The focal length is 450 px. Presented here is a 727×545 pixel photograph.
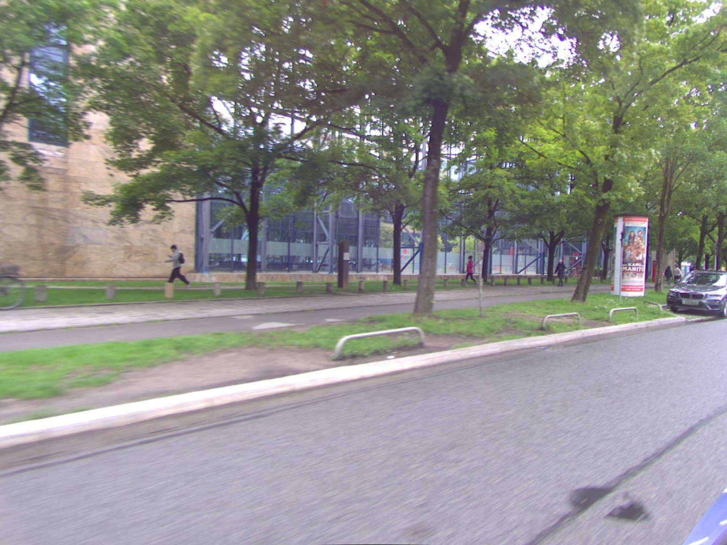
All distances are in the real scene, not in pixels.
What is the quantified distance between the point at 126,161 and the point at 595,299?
17.7 meters

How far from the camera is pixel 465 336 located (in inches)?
351

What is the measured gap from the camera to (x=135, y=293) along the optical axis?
14339 millimetres

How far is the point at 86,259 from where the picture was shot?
2187cm

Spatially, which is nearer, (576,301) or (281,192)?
(576,301)

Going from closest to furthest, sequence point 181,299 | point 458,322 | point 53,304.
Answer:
1. point 458,322
2. point 53,304
3. point 181,299

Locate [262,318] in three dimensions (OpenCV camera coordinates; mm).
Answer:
(-2293, 1001, 10420)

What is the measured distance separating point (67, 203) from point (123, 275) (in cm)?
402

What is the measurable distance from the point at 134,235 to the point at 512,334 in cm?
2032

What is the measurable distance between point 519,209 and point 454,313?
13638 mm

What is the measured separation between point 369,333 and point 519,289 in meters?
16.1

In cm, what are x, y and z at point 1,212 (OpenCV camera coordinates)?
(-1568, -249, 2003)

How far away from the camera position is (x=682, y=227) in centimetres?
3840

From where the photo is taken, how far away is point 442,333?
8.96 m

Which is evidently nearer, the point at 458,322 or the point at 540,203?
the point at 458,322

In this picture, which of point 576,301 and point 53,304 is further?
point 576,301

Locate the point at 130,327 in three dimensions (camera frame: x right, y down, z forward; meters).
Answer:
(-4.40, 0.99, 8.67)

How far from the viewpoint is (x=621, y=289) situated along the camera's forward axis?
20.6 metres

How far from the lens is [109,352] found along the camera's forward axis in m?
6.46

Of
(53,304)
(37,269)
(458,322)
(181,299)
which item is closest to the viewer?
(458,322)

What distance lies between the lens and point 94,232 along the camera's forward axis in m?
22.0

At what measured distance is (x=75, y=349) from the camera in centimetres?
645

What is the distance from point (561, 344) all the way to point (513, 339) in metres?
1.21
